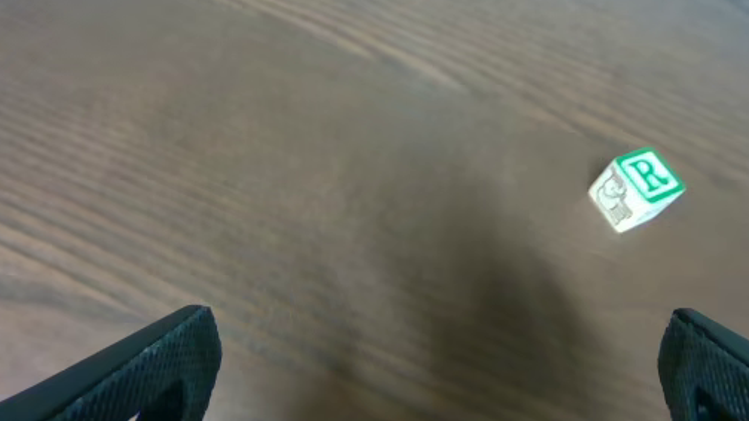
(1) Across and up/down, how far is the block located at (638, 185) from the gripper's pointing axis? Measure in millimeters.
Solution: right 103 millimeters; down 46 millimeters
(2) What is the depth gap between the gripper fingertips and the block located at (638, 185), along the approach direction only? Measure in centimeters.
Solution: 14.4 centimeters
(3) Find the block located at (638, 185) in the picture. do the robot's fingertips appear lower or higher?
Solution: lower
